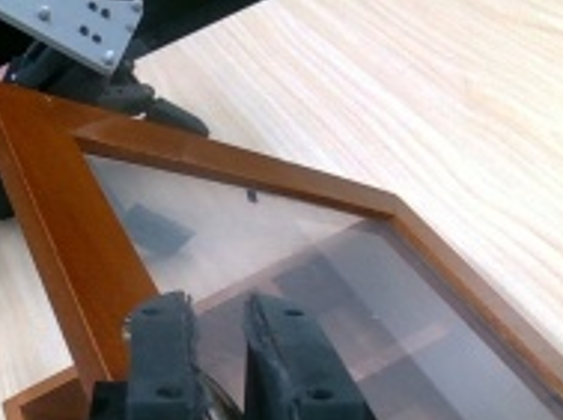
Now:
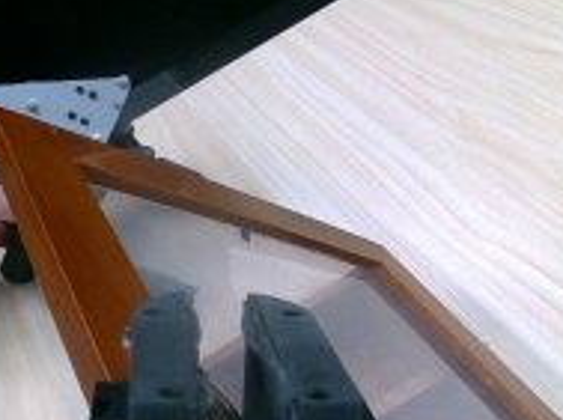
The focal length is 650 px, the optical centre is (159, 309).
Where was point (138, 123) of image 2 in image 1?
[138, 63]
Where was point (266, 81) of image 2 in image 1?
[268, 36]
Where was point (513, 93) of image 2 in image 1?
[519, 67]
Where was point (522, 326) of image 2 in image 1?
[523, 290]
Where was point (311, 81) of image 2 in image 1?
[314, 39]
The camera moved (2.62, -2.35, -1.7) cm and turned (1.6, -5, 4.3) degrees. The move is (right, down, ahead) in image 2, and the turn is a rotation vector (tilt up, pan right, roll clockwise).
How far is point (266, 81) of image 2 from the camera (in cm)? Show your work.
Match in image 1: (268, 36)
Lens distortion: small
Without the rotation = (268, 36) rotated by (-1.6, 5, -4.3) degrees = (305, 43)
Parallax in x = 305 - 266 = 39 px
Pixels from centre = 305 - 159 = 146 px
Depth = (focal length × move right - pixels from centre × move ahead) / parallax = (650 × 2.62 - 146 × (-1.7)) / 39 = (1703 - (-248.2)) / 39 = 1951.2 / 39 = 50.0 cm
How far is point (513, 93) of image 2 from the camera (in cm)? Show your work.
Match in image 1: (519, 67)
Lens distortion: small
Without the rotation = (519, 67) rotated by (-1.6, 5, -4.3) degrees = (573, 46)
Parallax in x = 573 - 513 = 60 px
Pixels from centre = 573 - 159 = 414 px
Depth = (focal length × move right - pixels from centre × move ahead) / parallax = (650 × 2.62 - 414 × (-1.7)) / 60 = (1703 - (-703.8)) / 60 = 2406.8 / 60 = 40.1 cm
